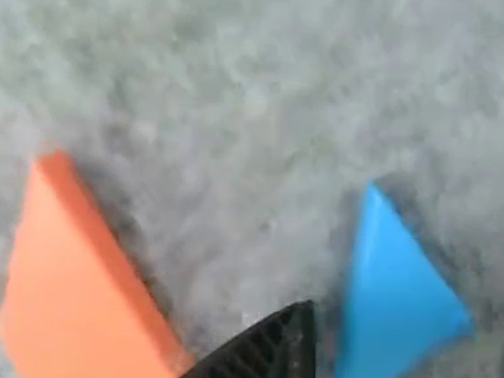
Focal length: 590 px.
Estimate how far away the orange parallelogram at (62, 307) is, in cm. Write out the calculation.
True size ≈ 3.0 cm
Edges: (3, 344), (133, 264)
Size in pixels = √((133 - 3)² + (344 - 264)²) = 153 px
Depth = focal length × true size / size in pixels = 590 × 3.0 / 153 = 11.6 cm
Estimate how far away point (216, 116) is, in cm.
10.9
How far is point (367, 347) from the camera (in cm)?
12.5
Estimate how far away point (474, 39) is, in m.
0.113
